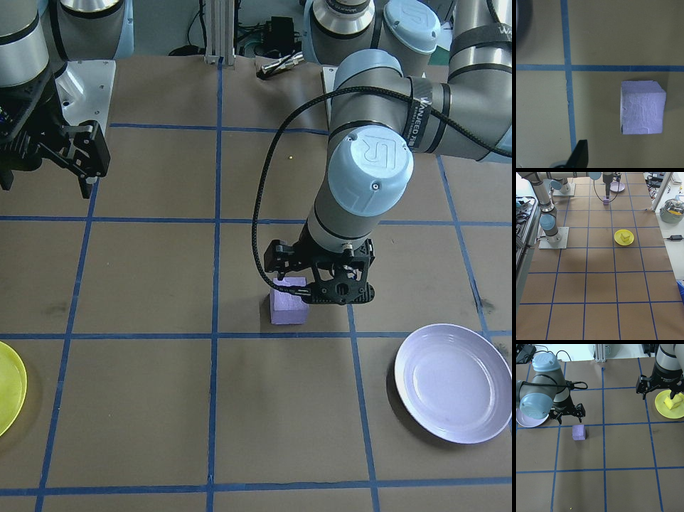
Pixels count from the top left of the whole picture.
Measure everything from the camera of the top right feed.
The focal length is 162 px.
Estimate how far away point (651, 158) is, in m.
0.310
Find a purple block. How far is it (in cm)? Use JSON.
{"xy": [642, 107], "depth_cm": 21.5}
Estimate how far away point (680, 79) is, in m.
0.266
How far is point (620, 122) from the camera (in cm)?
23.9
